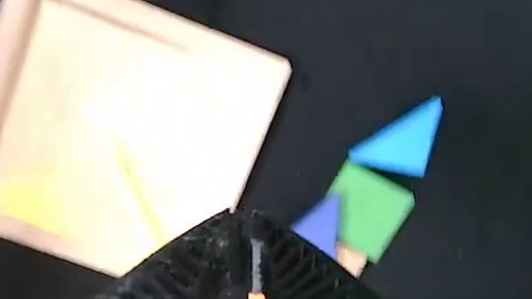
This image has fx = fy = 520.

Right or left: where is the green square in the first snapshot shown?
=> Right.
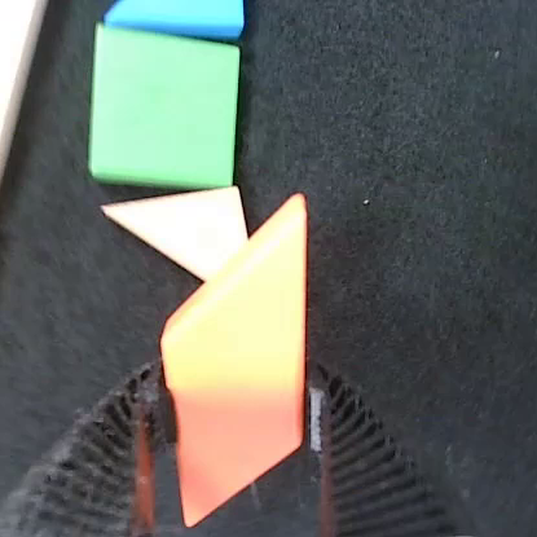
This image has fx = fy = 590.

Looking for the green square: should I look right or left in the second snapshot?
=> Left.
